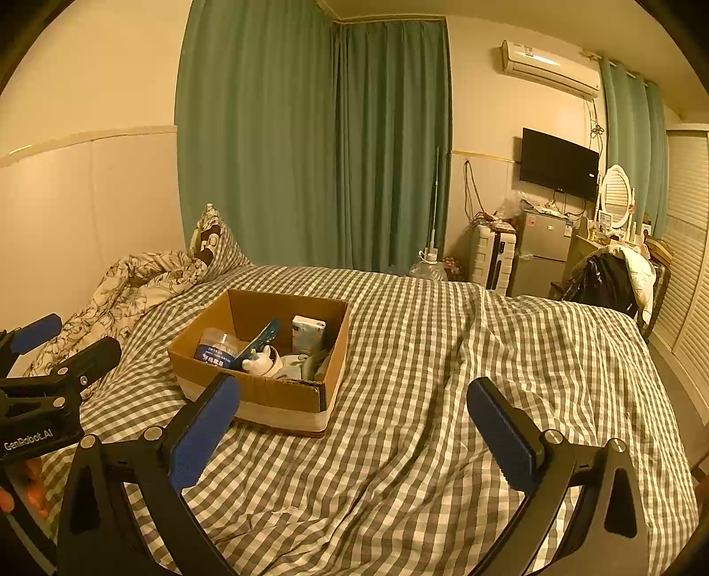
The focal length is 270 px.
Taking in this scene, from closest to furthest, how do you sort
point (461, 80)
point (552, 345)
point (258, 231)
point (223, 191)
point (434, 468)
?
1. point (434, 468)
2. point (552, 345)
3. point (223, 191)
4. point (258, 231)
5. point (461, 80)

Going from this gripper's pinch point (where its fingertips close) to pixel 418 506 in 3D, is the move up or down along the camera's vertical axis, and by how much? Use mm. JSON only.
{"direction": "down", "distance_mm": 169}

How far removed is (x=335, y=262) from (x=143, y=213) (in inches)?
73.68

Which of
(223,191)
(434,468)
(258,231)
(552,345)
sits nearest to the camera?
(434,468)

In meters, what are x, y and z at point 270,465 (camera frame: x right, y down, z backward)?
(-0.104, 0.207, -0.282)

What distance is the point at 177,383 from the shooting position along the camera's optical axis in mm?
343

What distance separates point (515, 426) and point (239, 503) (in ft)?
1.027

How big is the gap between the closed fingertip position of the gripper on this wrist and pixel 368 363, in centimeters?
32.1

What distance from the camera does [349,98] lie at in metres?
1.856

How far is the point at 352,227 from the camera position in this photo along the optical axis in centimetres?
234.3

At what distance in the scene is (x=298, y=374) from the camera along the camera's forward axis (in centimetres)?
34.4

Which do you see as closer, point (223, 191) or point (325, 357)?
point (325, 357)

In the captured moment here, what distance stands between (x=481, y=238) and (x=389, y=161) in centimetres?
98.7

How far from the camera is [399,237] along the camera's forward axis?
2.246m

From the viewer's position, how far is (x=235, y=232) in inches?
44.51

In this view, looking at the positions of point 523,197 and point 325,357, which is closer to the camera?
point 325,357

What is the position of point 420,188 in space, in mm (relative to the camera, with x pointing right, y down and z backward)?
(541, -891, -2062)

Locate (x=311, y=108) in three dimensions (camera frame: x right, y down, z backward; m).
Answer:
(-0.290, -1.272, -1.511)

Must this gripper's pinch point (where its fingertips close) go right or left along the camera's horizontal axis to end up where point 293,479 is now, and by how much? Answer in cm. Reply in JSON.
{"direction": "left", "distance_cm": 7.2}

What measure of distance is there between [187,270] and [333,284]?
35.5cm

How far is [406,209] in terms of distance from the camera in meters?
2.154

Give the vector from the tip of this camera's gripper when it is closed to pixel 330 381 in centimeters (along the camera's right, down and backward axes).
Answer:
(-2.8, 6.0, -17.5)

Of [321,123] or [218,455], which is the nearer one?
[218,455]

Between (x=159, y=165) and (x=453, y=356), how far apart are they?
95.9cm

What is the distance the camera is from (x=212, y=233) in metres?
0.625

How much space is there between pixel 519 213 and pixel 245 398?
6.606 feet

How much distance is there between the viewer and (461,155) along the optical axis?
71.07 inches
